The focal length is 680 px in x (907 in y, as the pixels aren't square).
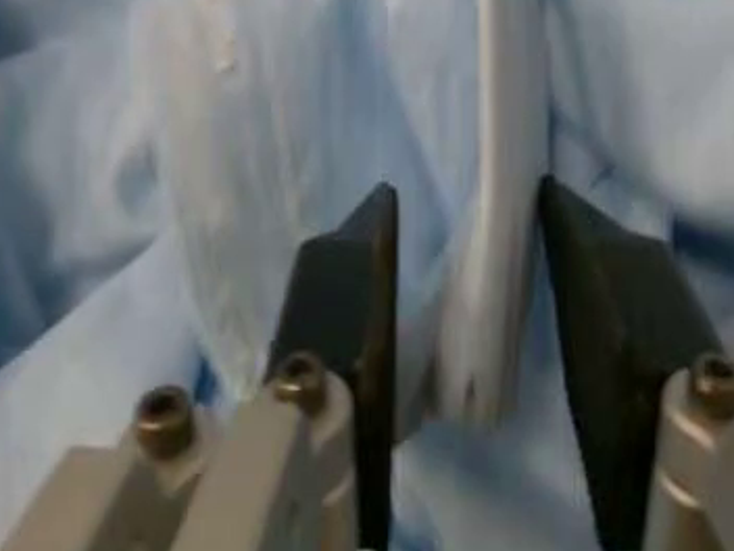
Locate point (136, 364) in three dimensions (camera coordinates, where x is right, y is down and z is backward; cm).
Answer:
(-5.9, 1.7, -17.9)

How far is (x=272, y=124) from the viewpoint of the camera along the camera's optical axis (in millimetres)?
154

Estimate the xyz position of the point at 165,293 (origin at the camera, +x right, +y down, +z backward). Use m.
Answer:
(-0.053, 0.003, -0.184)

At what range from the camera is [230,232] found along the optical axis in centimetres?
15.4

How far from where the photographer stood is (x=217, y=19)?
153 millimetres

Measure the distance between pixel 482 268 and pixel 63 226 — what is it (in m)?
0.138

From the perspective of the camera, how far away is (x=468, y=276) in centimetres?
13.0

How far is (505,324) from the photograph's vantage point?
0.129 m

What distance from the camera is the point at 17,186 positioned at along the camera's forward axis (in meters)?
0.211

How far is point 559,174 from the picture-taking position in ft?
0.484

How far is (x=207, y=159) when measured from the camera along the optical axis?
0.154 meters

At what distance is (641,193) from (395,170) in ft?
0.180

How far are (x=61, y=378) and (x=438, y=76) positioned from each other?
0.372 feet

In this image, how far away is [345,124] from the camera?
0.520 ft

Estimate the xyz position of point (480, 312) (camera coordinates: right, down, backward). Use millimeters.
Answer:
(22, 5, -128)
